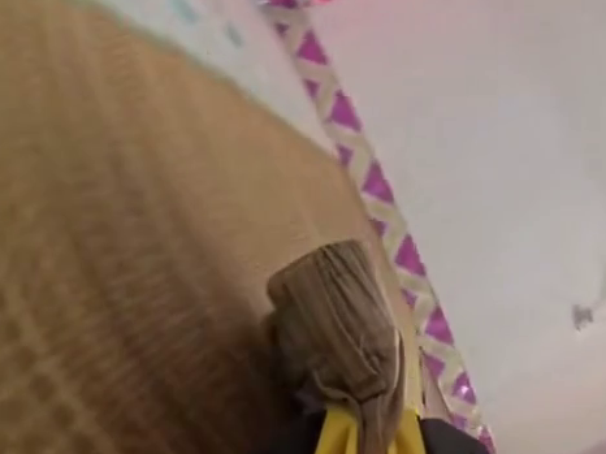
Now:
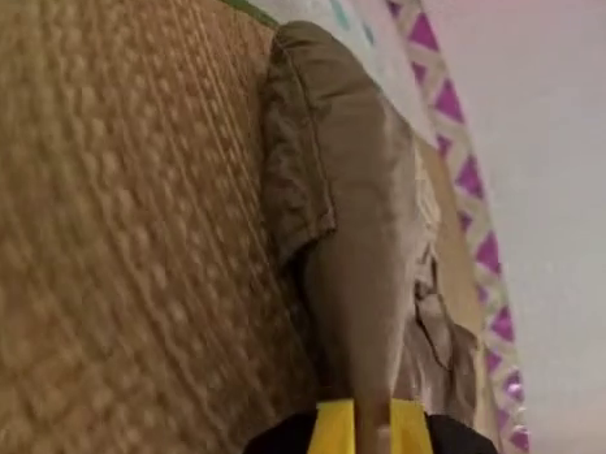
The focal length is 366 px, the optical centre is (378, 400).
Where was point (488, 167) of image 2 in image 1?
[393, 170]
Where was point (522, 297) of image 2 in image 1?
[449, 295]
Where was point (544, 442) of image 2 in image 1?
[507, 440]
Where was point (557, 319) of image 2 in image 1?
[492, 309]
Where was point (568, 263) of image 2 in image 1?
[492, 250]
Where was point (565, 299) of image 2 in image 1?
[496, 288]
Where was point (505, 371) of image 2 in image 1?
[451, 374]
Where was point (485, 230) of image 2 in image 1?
[402, 234]
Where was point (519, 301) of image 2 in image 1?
[448, 299]
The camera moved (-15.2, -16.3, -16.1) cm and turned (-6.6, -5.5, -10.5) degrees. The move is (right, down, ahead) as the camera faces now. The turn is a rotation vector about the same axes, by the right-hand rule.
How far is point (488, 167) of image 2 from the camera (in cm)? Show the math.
In image 1: (393, 170)
Lens distortion: too large to triangulate
Estimated depth ~ 217.2 cm
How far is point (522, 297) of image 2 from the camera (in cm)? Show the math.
In image 1: (449, 295)
Lens distortion: too large to triangulate
Estimated depth ~ 268.2 cm
